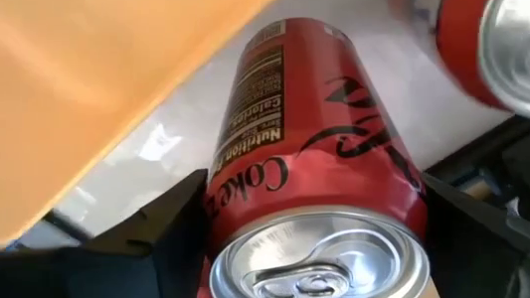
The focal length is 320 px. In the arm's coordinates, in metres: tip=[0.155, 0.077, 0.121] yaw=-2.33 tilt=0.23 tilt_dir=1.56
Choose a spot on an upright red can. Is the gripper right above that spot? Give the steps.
Upright red can: pixel (312, 213)
Where the gripper would land: (323, 188)
Gap right in the picture: about -0.001 m
Gap up in the picture: about 0.021 m, after correcting for the viewing angle (in raw pixels, the point is below the landing spot)
Picture right, in the arm's axes = (cos(yaw), sin(yaw)) = (cos(-2.33), sin(-2.33)) = (-0.688, -0.725)
Picture up, in the arm's axes = (-sin(yaw), cos(yaw)) = (0.725, -0.688)
Move = gap right * picture right + gap up * picture up = -0.001 * (-0.688, -0.725) + 0.021 * (0.725, -0.688) = (0.016, -0.014) m
New position = tip + move = (0.155, 0.077) + (0.016, -0.014) = (0.171, 0.063) m
Length of the move = sqrt(0.016^2 + (-0.014)^2) = 0.021 m
Lined up (within 0.02 m)? 0.021 >= 0.02, so no
